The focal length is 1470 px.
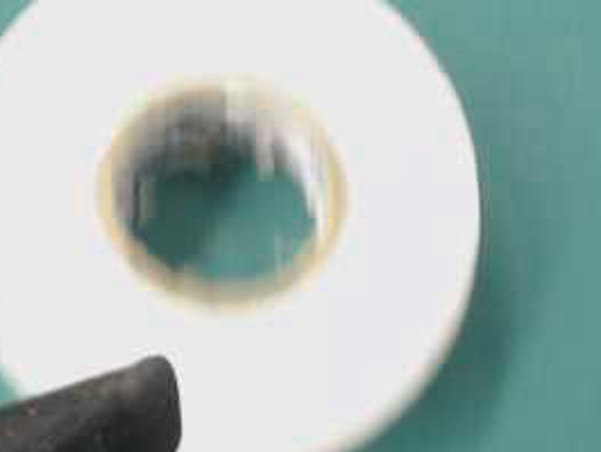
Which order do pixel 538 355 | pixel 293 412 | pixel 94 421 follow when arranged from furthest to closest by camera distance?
pixel 538 355, pixel 293 412, pixel 94 421

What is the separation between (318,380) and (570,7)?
0.281 feet

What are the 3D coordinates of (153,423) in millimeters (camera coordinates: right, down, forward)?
(-15, 21, 154)

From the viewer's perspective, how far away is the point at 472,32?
0.824 ft

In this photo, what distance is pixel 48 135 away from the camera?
219mm

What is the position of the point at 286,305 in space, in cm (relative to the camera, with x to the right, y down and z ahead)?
(-0.2, 1.1, 21.4)

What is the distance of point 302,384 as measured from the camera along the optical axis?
0.210 m

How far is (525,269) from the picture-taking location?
238 mm

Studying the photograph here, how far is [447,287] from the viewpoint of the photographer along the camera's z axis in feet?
0.711

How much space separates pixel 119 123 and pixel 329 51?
34 millimetres

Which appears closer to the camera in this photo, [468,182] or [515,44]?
[468,182]

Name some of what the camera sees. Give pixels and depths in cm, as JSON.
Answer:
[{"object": "white roll", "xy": [53, 216], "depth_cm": 21.5}]

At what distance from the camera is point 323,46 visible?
22.7 centimetres

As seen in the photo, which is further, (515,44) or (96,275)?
(515,44)

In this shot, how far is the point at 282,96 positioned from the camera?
0.737 ft

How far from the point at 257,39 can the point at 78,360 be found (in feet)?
0.184

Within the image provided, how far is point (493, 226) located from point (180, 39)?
58 mm

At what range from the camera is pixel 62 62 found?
22.3cm
